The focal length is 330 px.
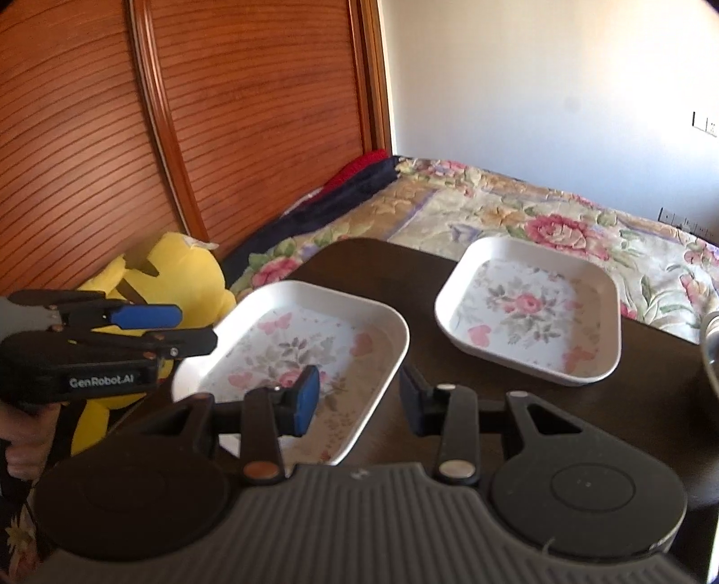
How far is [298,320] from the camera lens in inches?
10.80

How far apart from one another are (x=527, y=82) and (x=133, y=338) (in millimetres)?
1966

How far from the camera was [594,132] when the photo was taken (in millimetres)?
1286

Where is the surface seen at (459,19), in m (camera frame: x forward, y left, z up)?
(1.319, -0.552, 1.543)

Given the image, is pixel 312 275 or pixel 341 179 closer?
pixel 312 275

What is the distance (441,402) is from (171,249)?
23.32 inches

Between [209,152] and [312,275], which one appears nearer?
[312,275]

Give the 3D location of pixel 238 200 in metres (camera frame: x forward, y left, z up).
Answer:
(0.779, 0.309, 0.240)

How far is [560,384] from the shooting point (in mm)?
197

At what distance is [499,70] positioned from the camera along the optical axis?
140.9cm

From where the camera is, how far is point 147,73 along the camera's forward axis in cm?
45.4

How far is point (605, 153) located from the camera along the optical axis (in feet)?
4.292

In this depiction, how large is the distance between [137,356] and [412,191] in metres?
0.985

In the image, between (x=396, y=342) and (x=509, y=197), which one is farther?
(x=509, y=197)

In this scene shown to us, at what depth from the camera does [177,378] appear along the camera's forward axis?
0.214 meters

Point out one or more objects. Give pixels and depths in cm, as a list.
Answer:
- yellow plush [180, 279]: 52.9 cm
- flowered bed [517, 211]: 94.2 cm

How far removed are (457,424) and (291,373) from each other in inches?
7.07

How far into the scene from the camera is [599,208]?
92.4 cm
